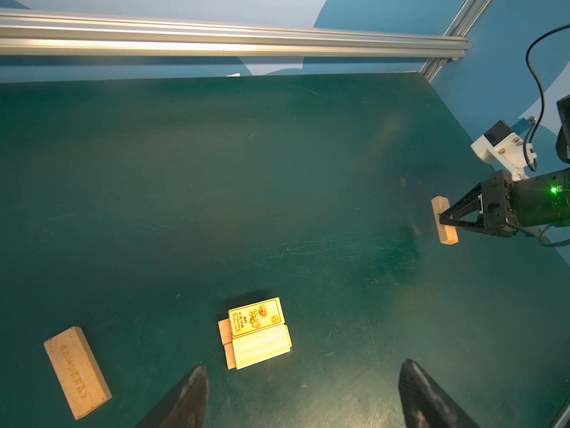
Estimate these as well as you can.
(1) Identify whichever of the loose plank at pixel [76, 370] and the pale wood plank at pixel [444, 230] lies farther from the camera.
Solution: The pale wood plank is more distant.
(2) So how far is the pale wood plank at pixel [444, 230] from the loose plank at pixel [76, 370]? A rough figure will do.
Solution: Looks like 484 millimeters.
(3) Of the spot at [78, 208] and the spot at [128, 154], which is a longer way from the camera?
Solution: The spot at [128, 154] lies farther out.
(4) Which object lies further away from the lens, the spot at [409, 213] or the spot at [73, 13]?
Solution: the spot at [409, 213]
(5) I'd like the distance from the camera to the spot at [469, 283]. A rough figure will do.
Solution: Roughly 390 millimeters.
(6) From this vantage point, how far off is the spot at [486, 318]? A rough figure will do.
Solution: I'd estimate 365 millimeters.
